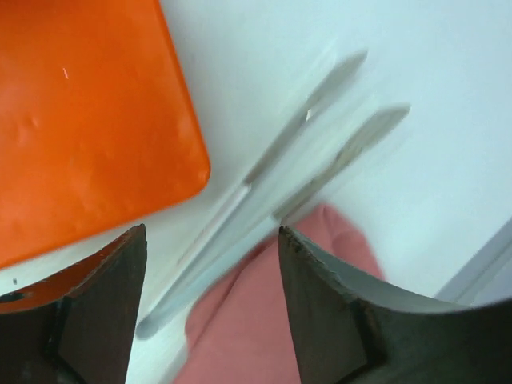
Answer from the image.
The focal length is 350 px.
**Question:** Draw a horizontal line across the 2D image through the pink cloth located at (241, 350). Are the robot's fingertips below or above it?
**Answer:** Above.

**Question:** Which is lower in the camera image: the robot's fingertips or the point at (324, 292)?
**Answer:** The point at (324, 292).

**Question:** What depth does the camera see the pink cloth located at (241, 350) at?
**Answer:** About 274 millimetres.

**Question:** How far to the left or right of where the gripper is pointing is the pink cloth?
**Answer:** Right: 22 millimetres.

